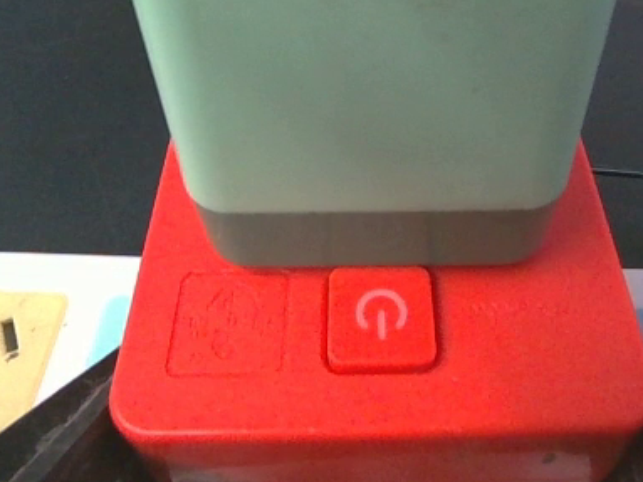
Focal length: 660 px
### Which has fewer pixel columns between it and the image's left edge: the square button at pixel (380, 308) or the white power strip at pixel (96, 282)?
the white power strip

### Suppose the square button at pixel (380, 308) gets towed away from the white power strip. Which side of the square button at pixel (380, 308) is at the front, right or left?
right

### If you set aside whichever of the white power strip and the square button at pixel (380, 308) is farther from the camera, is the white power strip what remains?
no

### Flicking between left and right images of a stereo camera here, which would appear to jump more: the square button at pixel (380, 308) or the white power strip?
the square button

